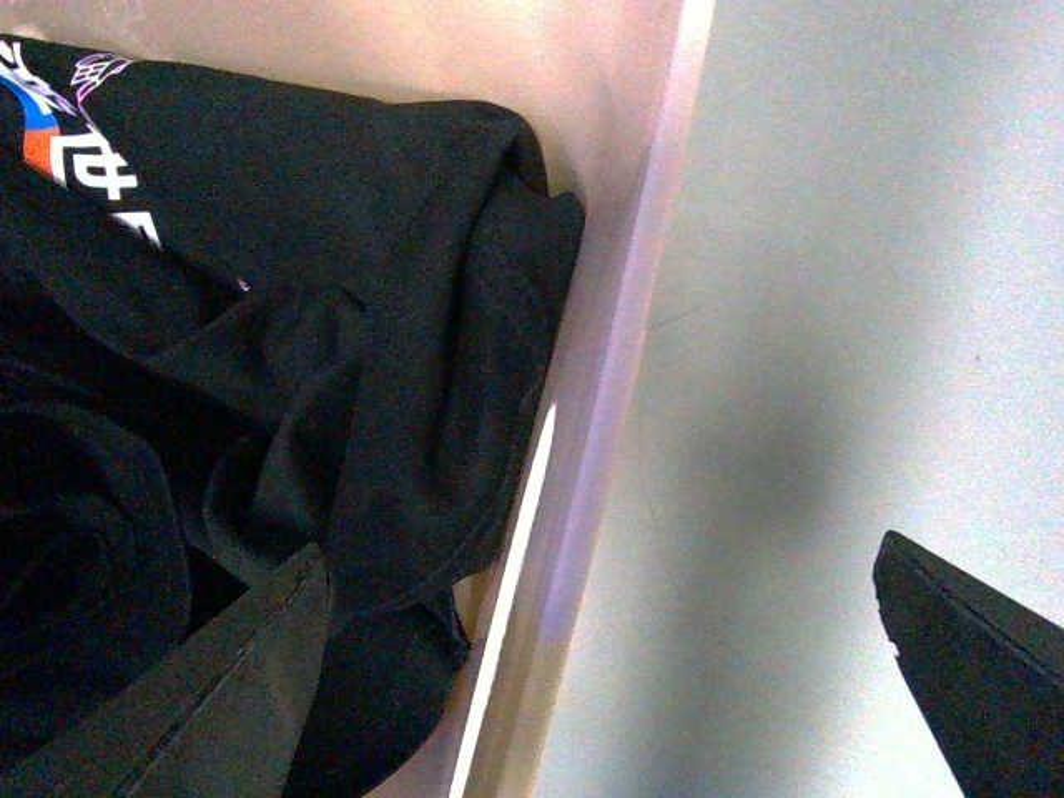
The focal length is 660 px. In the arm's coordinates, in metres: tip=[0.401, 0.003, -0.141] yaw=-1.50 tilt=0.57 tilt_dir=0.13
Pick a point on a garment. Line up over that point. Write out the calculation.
Garment: at (323, 311)
Where the gripper would land: (584, 555)
Error right in the image ~ -0.084 m
Error up in the image ~ 0.059 m
Image right, in the arm's axes = (cos(yaw), sin(yaw)) = (cos(-1.50), sin(-1.50)) = (0.071, -0.997)
Image up, in the arm's axes = (-sin(yaw), cos(yaw)) = (0.997, 0.071)
Move = error right * image right + error up * image up = -0.084 * (0.071, -0.997) + 0.059 * (0.997, 0.071) = (0.053, 0.088) m
New position = tip + move = (0.401, 0.003) + (0.053, 0.088) = (0.454, 0.091) m
Length of the move = sqrt(0.053**2 + 0.088**2) = 0.103 m
Lined up before moving (within 0.02 m)? 0.103 >= 0.02, so no
